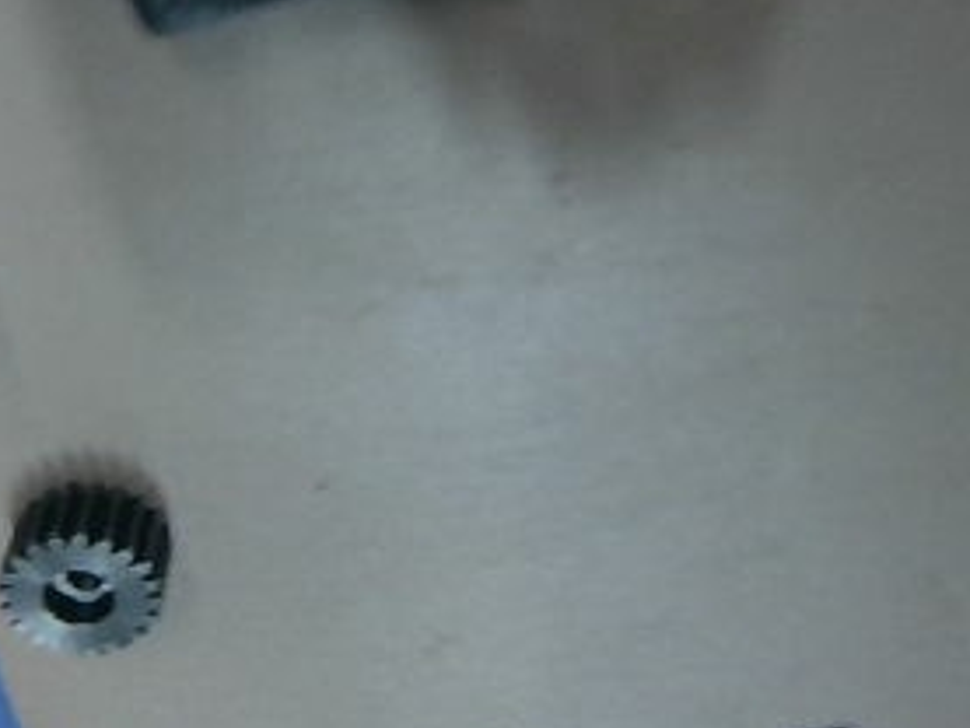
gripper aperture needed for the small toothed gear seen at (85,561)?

roughly 0.8 in

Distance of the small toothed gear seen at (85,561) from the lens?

roughly 8.3 in

